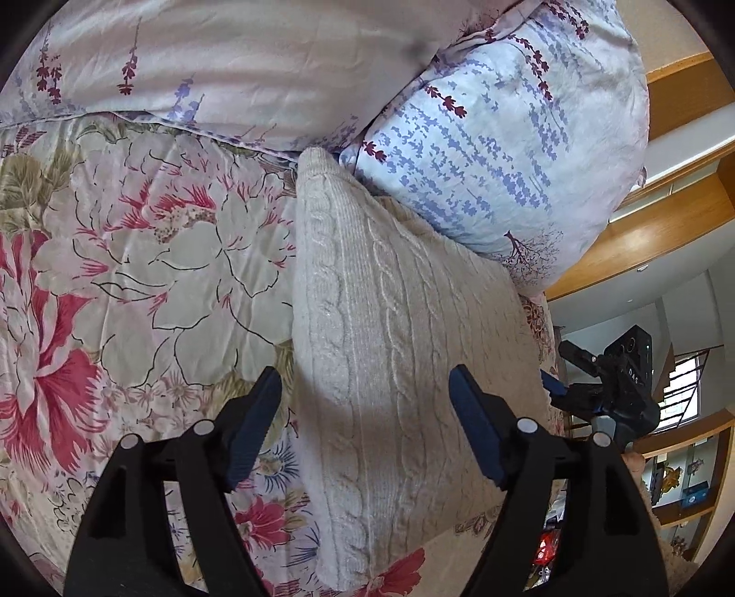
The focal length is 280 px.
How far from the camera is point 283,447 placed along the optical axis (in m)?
0.123

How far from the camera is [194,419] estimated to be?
10.1 centimetres

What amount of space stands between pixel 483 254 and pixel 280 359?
233 millimetres

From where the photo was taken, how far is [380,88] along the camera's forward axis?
14.9 centimetres

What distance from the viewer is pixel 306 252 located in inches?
5.50

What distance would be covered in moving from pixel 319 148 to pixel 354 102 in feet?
0.128

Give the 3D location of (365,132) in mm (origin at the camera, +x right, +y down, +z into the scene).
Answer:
(0, -128, 187)

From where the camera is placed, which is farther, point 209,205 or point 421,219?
point 421,219

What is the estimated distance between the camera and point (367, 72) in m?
0.130

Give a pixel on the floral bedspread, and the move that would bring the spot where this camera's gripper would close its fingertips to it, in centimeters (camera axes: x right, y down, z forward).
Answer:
[138, 239], offset (-11.3, -6.5, -2.6)

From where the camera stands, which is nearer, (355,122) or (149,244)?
(149,244)

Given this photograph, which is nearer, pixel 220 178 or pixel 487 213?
pixel 220 178

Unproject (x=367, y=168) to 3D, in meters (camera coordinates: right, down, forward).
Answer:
(0.001, -0.096, 0.191)

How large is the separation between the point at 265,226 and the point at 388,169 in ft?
0.325

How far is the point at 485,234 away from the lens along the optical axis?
0.243 metres

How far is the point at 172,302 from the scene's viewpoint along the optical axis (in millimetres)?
111

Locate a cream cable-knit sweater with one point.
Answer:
(391, 330)

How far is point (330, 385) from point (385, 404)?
0.025 m

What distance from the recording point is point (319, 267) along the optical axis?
13.3 cm
